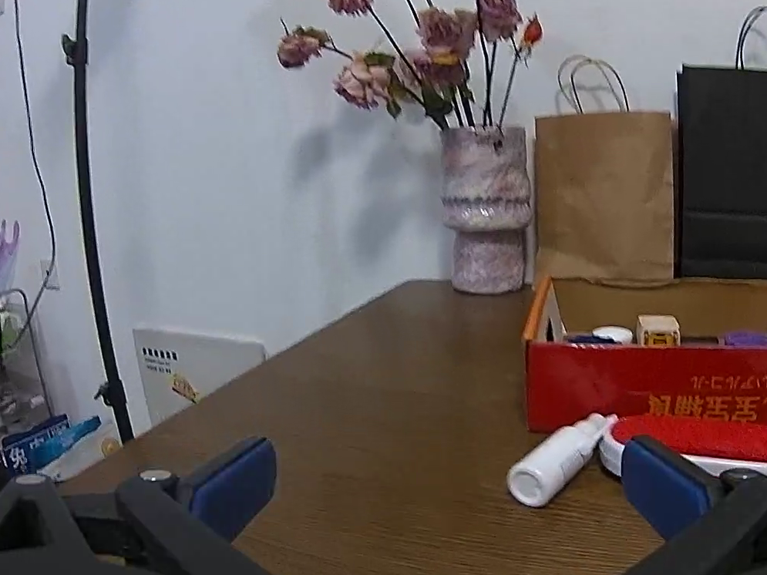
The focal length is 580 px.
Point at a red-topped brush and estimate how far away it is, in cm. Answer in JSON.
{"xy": [708, 445], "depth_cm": 32.1}
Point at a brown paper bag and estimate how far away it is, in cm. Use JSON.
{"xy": [604, 195], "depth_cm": 79.2}
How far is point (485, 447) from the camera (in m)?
0.40
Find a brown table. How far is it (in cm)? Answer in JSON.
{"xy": [377, 403], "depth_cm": 48.0}
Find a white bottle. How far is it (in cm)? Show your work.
Position in the image: (554, 458)
Opposite edges: (545, 438), (578, 471)
Size in the image = √((578 − 545)² + (471 − 438)²) = 47 px
True size ≈ 2.9 cm
Depth = focal length × true size / size in the image = 580 × 2.9 / 47 = 35.8 cm
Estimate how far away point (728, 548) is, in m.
0.07
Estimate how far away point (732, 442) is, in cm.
31.9
